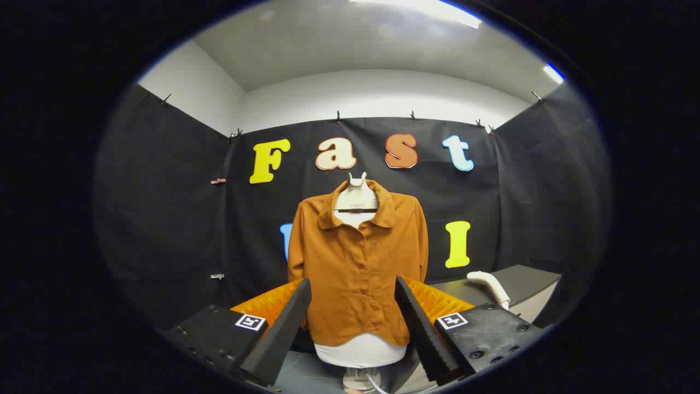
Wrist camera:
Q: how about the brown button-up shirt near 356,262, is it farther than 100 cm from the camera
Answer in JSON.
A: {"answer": false}
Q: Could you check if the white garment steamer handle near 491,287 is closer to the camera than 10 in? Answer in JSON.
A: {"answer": false}
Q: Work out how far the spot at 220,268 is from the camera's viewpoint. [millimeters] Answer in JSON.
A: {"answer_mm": 765}
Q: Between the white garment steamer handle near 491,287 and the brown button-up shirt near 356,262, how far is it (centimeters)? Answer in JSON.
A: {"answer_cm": 47.2}
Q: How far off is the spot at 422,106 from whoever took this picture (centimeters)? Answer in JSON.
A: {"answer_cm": 116.5}
